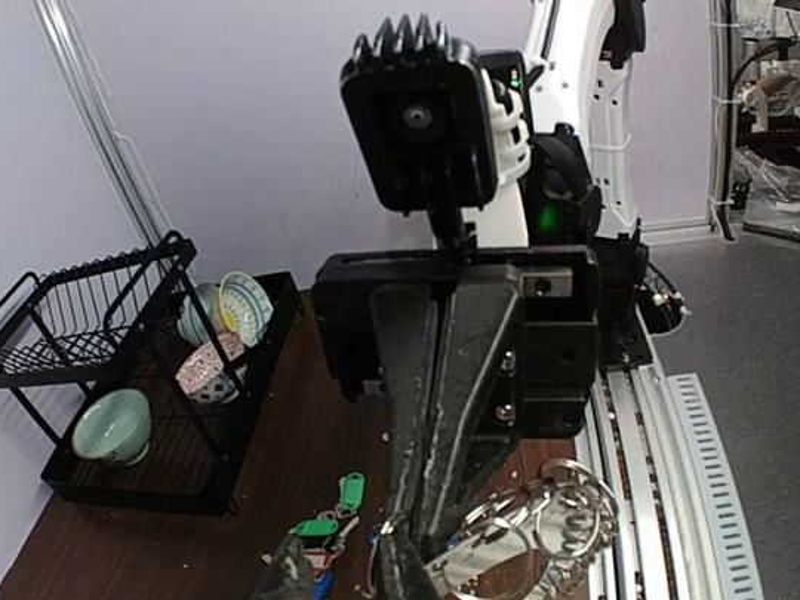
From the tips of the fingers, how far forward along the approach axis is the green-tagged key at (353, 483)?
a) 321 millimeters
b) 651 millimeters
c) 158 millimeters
a) 321 millimeters
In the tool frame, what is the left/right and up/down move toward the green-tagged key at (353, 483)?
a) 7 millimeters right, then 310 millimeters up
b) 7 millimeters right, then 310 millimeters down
b) 7 millimeters right, then 310 millimeters down
